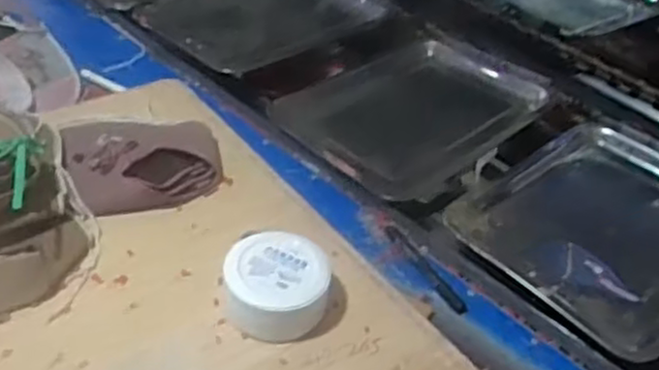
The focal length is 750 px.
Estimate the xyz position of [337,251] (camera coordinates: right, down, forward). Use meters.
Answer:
(0.009, 0.073, 0.827)

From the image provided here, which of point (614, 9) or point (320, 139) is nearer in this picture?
point (320, 139)

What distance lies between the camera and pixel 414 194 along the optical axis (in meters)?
0.914

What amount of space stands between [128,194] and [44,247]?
0.391 ft

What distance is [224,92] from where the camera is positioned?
108.4 centimetres

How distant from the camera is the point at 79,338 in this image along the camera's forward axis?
71.1cm

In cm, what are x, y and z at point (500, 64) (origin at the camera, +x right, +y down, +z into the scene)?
(25.8, -18.2, 113.1)

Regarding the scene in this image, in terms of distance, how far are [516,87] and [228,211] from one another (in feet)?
1.574

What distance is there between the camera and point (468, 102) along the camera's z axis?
108.0cm

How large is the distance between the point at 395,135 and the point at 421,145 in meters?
0.042

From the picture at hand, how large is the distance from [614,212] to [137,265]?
2.015ft

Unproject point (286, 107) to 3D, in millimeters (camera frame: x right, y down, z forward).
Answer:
(-61, -110, 1057)

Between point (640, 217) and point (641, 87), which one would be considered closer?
point (640, 217)

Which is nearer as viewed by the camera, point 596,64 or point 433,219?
point 433,219

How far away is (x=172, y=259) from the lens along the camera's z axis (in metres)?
0.796

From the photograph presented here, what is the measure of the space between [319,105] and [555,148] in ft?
1.103

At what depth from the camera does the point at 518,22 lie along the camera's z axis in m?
1.260

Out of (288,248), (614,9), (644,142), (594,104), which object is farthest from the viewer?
(614,9)

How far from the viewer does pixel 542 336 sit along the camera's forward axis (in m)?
0.797

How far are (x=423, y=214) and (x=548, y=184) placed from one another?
22.8cm

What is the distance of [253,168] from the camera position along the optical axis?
0.922m

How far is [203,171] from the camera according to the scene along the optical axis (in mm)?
890

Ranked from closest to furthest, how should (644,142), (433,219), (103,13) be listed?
1. (433,219)
2. (644,142)
3. (103,13)
